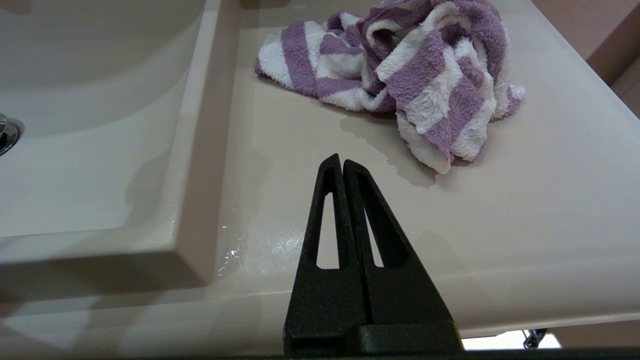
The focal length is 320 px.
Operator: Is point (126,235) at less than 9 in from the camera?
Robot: Yes
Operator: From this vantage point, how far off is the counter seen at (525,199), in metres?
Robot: Approximately 0.242 m
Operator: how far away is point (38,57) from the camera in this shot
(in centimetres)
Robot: Approximately 39.5 cm
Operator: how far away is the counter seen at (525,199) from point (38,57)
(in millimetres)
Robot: Approximately 554 mm
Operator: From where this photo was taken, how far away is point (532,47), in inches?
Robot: Approximately 13.3 in
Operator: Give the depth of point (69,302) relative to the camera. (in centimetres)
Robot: Approximately 21.1 cm
